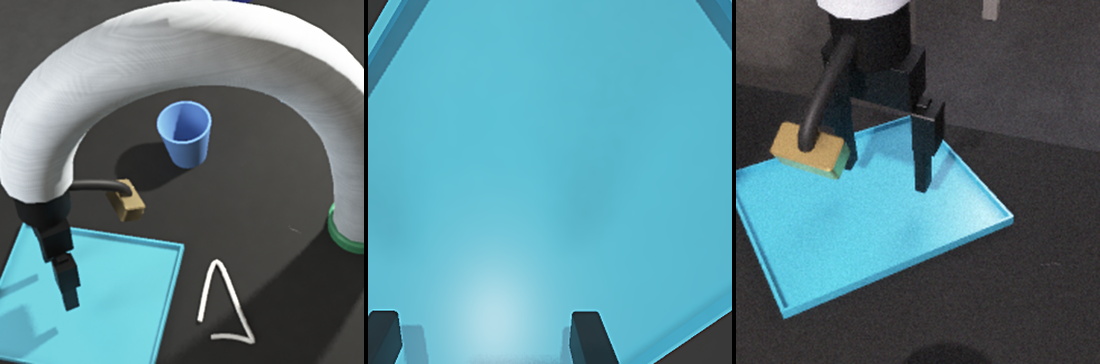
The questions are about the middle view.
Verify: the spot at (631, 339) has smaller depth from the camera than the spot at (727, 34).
No.
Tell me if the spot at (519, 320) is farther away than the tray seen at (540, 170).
Yes.
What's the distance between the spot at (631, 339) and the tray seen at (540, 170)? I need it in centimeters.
Around 11.7 cm.
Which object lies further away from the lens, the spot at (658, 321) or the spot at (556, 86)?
The spot at (658, 321).
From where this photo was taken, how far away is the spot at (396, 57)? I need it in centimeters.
Around 11.9 cm.
